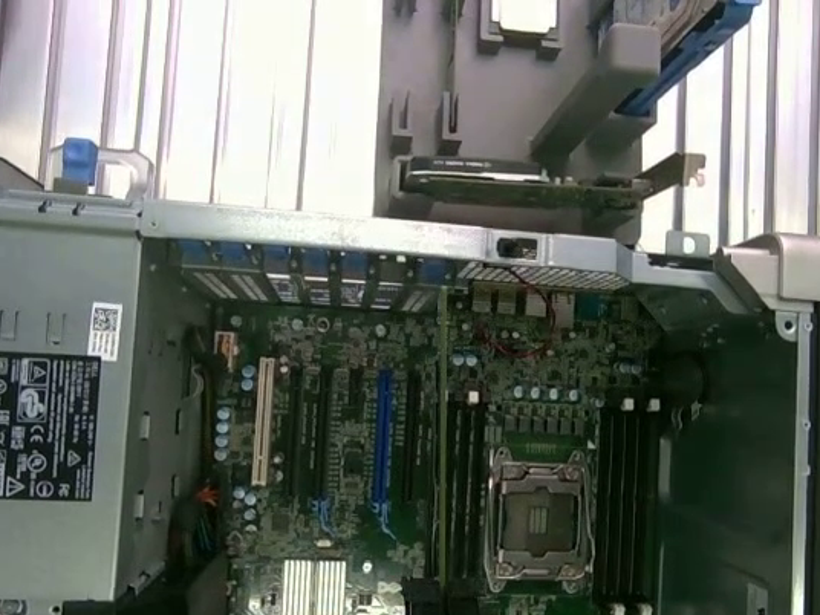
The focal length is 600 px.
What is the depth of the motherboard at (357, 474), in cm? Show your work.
Physical size ≈ 27.3 cm
Endpoints: (218, 477), (605, 471)
Apparent size = √((605 - 218)² + (477 - 471)²) = 387 px
Depth = focal length · physical size / apparent size = 600 · 27.3 / 387 = 42.3 cm
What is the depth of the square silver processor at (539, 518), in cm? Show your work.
Physical size ≈ 8.2 cm
Endpoints: (539, 464), (539, 580)
Apparent size = 580 - 464 = 116 px
Depth = focal length · physical size / apparent size = 600 · 8.2 / 116 = 42.4 cm
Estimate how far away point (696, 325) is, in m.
0.37
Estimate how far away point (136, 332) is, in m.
0.27
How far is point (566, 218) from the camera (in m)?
0.46
